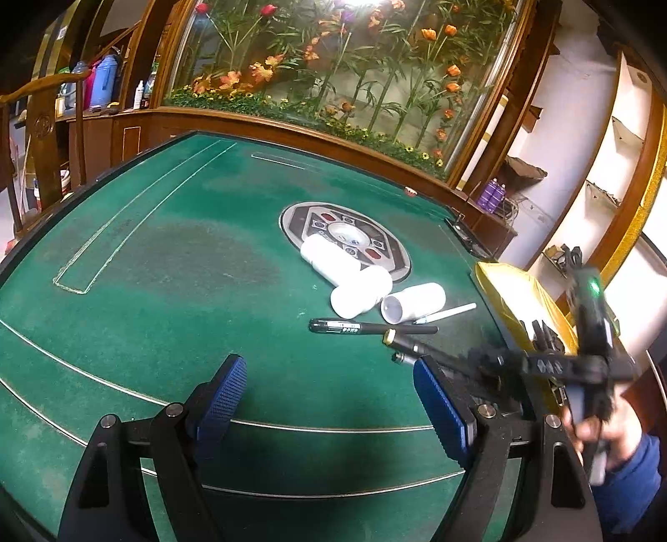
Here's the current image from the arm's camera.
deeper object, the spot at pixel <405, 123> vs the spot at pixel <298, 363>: The spot at pixel <405, 123>
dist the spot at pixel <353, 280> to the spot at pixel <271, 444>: 15.2 cm
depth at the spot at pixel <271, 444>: 13.1 cm
